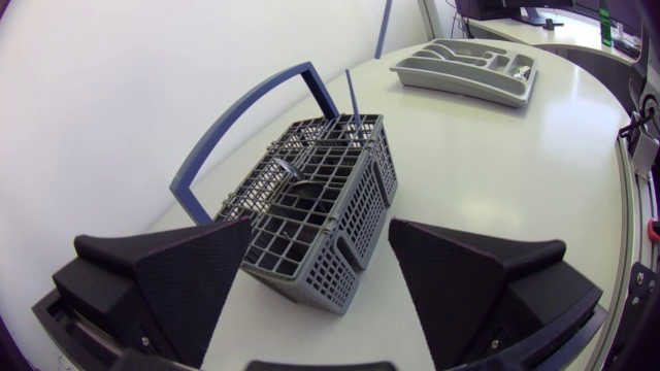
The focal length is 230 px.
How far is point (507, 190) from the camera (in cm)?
24.3
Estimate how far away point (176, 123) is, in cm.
56.2
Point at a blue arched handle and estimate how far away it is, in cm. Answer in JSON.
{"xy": [179, 187], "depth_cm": 14.6}
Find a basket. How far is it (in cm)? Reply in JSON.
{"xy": [315, 232], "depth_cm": 18.5}
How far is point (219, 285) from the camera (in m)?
0.07
